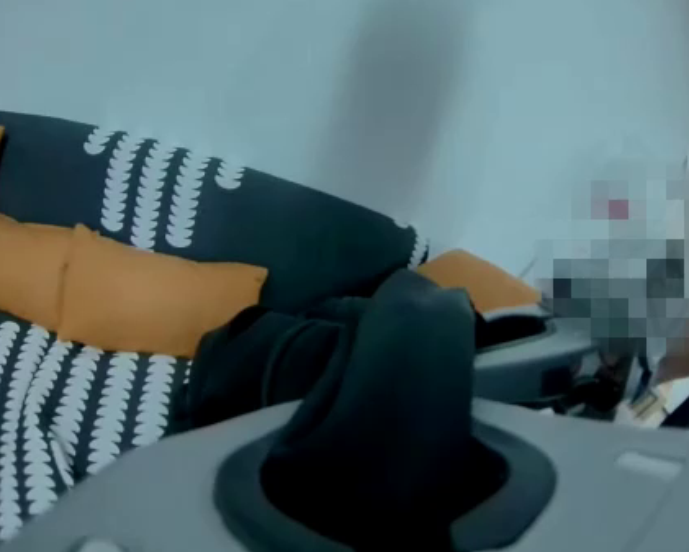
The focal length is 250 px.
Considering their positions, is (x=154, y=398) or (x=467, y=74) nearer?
(x=154, y=398)

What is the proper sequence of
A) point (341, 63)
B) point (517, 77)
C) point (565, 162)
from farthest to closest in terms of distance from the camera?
point (565, 162), point (517, 77), point (341, 63)

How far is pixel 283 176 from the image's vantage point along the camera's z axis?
51.3 centimetres

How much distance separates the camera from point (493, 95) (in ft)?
1.552

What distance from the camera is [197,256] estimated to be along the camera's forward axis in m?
0.449

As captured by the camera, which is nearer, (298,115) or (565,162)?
(298,115)

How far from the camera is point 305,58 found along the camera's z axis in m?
0.375

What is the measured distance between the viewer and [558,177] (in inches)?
26.53

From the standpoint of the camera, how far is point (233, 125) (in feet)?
1.389

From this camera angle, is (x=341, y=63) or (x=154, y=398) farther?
(x=341, y=63)

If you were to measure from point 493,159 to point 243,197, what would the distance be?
657 mm

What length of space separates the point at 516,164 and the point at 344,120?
1.777 ft

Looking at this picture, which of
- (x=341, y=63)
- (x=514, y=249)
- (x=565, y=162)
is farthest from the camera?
(x=514, y=249)

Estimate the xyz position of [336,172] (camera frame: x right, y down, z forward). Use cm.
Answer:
(-2.1, -23.4, 53.7)

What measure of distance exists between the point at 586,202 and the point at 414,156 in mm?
945

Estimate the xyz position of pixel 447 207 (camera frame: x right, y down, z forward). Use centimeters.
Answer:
(29.6, -20.0, 66.2)

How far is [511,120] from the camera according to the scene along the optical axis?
520 mm

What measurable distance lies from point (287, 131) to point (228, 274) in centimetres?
30.8

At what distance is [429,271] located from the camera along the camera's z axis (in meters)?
0.617

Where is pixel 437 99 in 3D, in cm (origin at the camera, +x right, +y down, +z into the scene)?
(20.6, -40.4, 46.6)

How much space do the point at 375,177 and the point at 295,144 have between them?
201 mm

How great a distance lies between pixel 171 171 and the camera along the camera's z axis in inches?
15.46

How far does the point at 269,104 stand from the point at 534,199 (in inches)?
34.44
